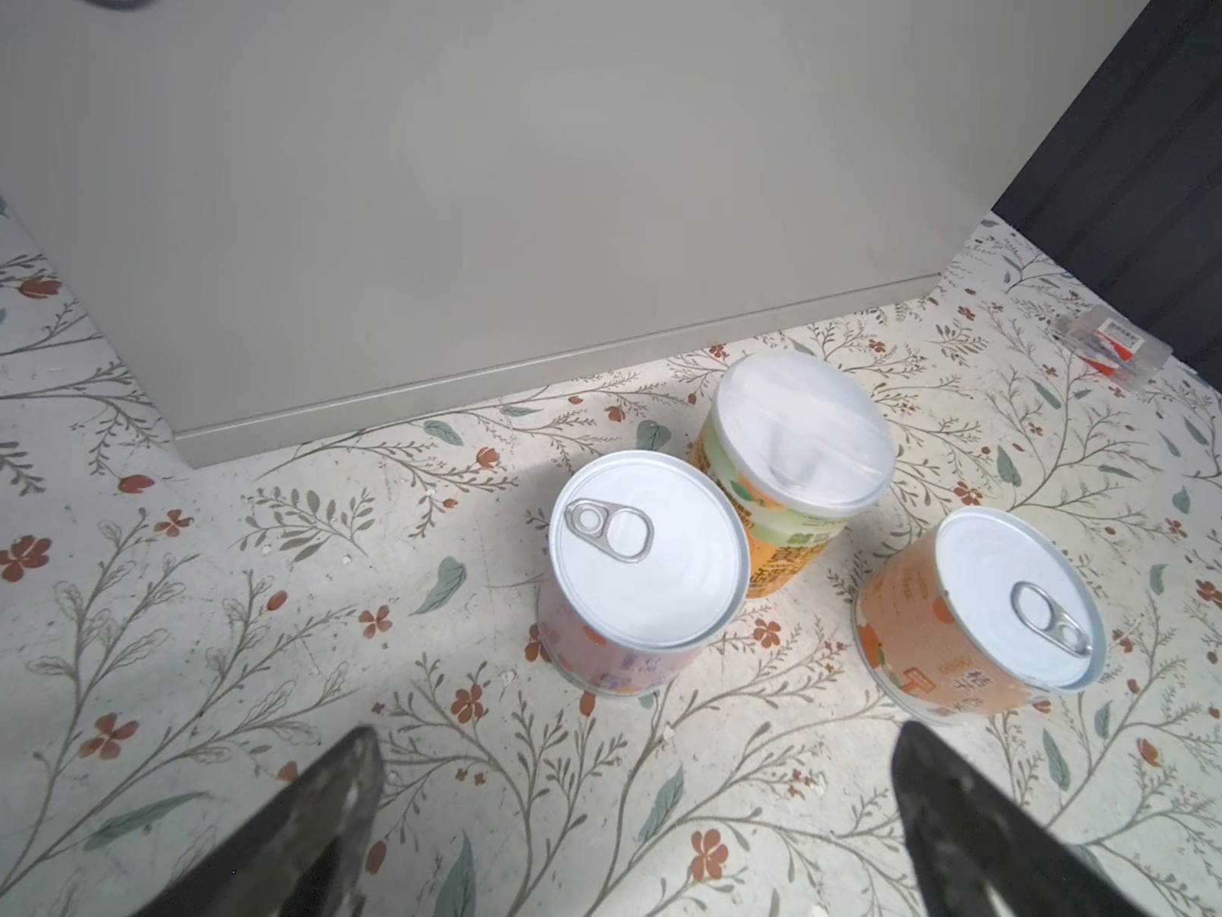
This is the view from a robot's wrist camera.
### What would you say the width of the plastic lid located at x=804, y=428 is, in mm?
72

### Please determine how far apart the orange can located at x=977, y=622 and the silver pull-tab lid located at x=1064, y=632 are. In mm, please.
42

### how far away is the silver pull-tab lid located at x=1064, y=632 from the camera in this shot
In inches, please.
8.2

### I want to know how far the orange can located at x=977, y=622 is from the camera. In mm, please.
199

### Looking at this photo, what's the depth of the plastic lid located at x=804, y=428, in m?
0.197

